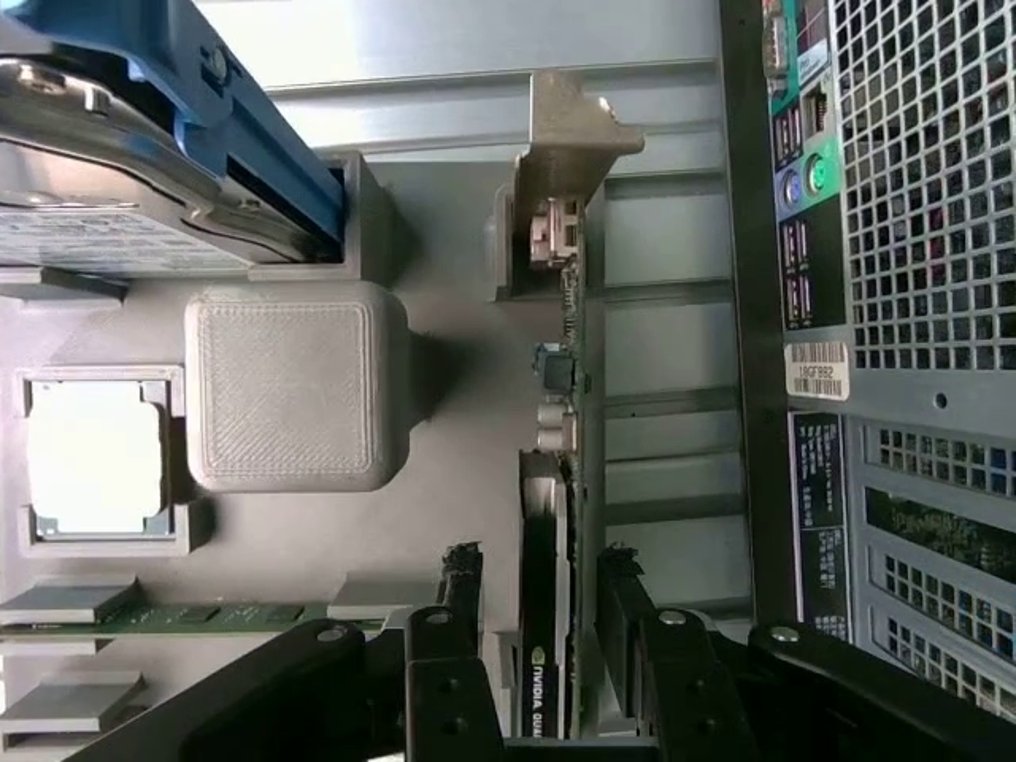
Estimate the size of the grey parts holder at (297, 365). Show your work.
Real size: about 3.0 cm
Edges: (188, 390), (408, 385)
Apparent size = sqrt((408 - 188)^2 + (390 - 385)^2) = 220 px
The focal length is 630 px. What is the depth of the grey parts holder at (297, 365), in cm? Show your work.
Depth = focal length * real size / apparent size = 630 * 3.0 / 220 = 8.6 cm
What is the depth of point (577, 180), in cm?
12.5
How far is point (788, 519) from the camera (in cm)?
21.6
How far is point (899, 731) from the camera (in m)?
0.079
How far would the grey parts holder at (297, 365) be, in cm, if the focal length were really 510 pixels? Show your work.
Depth = focal length * real size / apparent size = 510 * 3.0 / 220 = 7.0 cm
